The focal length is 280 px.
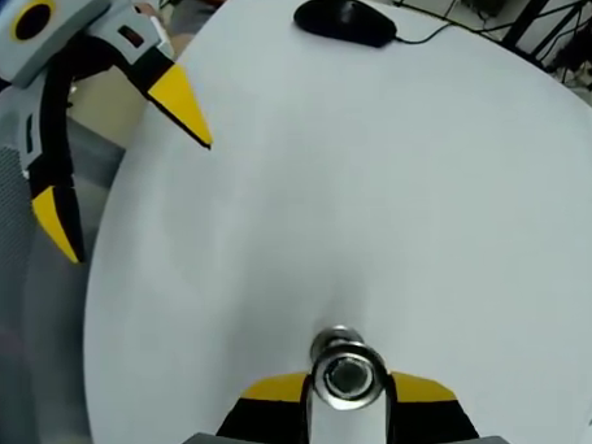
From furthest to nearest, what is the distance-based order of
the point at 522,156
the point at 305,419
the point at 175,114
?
the point at 522,156, the point at 175,114, the point at 305,419

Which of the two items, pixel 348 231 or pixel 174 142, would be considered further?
pixel 174 142

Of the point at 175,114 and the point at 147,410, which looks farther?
the point at 147,410

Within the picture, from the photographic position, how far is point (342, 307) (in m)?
0.184

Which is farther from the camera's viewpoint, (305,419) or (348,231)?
(348,231)

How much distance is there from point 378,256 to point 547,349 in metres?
0.198

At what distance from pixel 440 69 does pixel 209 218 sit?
0.272 meters

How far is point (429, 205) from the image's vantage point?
0.648ft

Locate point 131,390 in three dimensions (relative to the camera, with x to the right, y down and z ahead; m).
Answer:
(-0.152, 0.138, 0.177)

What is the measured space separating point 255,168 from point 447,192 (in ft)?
0.510

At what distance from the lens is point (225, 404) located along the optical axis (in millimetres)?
171

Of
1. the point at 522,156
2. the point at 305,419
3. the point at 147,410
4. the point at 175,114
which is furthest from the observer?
the point at 522,156

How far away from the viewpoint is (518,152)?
0.674ft

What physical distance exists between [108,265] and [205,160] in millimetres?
129

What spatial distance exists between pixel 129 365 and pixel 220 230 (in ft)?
0.477

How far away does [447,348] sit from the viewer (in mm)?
169

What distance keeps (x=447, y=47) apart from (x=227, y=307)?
357 millimetres

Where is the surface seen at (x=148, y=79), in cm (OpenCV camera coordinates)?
(-8.0, -7.6, 11.6)

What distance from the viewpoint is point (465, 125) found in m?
0.215

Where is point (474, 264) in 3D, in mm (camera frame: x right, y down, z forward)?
(140, 31, 183)

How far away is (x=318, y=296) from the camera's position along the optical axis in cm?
18.7

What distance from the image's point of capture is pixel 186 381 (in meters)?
0.177

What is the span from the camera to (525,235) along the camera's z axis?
185 millimetres
